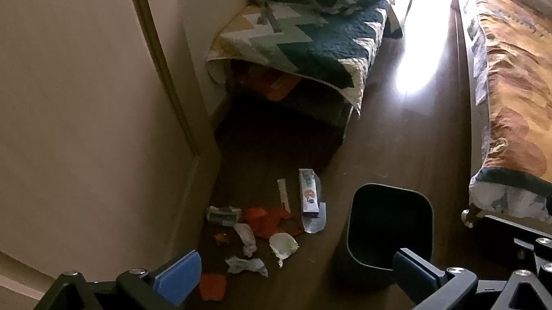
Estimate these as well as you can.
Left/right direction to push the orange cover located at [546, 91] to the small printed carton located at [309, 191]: left.
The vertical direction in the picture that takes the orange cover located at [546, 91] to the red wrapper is down.
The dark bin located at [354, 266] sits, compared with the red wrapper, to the right in the photo.
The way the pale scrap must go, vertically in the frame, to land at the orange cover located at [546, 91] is up.
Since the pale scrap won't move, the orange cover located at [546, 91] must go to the left in the image to meet it.
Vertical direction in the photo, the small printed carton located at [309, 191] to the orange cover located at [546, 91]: up.
